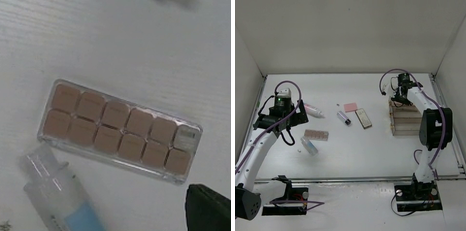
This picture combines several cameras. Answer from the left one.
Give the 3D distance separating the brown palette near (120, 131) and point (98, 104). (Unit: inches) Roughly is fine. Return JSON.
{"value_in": 1}
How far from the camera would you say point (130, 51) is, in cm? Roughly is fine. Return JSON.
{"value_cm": 33}
